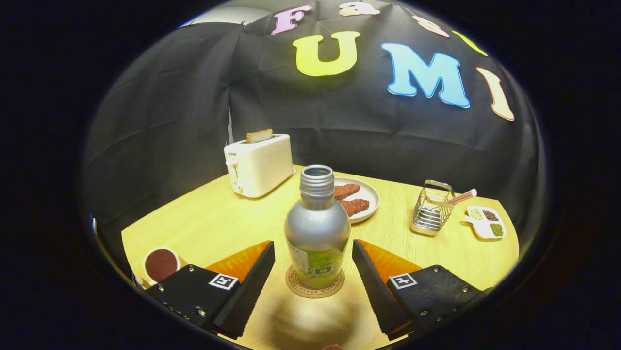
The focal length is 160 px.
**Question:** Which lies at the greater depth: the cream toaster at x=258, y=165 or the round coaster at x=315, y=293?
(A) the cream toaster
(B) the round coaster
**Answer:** A

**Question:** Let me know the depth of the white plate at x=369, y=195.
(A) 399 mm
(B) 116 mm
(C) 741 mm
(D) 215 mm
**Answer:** A

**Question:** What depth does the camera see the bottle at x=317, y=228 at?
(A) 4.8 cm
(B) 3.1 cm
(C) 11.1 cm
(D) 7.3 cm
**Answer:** C

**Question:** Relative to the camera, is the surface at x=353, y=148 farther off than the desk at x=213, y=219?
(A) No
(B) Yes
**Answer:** B

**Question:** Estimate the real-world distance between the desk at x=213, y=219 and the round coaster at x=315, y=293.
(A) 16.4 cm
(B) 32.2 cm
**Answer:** B

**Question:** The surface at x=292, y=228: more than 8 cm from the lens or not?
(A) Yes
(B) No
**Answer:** A

